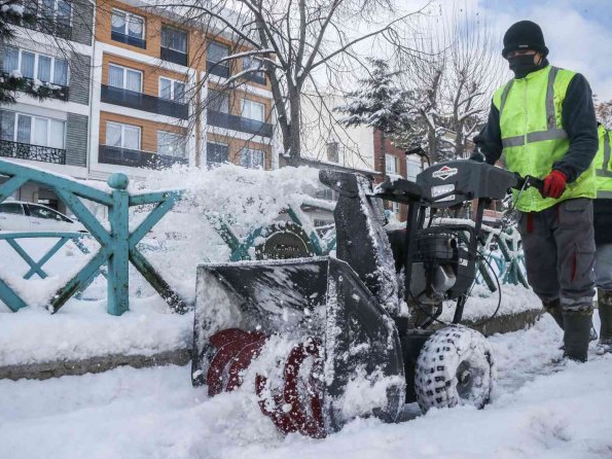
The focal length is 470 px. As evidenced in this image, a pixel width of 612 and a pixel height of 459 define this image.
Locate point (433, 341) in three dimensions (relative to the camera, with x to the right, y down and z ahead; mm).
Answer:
(534, 467, 1967)

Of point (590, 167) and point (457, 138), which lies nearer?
point (590, 167)

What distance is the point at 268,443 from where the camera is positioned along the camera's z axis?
1706 millimetres

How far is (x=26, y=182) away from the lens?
2469 millimetres

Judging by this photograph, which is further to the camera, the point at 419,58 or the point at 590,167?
the point at 419,58

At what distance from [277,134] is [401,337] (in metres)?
10.6

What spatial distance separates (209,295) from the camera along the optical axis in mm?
2372

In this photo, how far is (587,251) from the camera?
273cm

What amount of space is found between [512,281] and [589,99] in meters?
4.02

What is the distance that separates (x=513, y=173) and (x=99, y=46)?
80.0 feet

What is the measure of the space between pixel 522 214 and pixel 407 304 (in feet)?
4.44

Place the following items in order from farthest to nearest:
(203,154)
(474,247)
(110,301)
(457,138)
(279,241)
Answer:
(457,138), (203,154), (279,241), (110,301), (474,247)

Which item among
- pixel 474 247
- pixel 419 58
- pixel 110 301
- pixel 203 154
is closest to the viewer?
pixel 474 247

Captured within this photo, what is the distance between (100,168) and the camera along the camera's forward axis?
21818mm

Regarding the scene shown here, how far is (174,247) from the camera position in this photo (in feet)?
11.3

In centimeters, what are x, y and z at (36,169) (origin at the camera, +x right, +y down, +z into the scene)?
(-143, -32, 251)

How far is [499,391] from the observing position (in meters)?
2.36

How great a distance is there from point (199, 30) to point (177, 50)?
16471mm

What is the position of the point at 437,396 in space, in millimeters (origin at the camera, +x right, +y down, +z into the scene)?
(523, 664, 1865)

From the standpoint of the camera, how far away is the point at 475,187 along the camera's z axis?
6.70 ft

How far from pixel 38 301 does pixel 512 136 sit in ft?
9.59

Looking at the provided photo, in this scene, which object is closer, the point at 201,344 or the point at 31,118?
the point at 201,344

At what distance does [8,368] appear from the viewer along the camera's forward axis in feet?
6.89
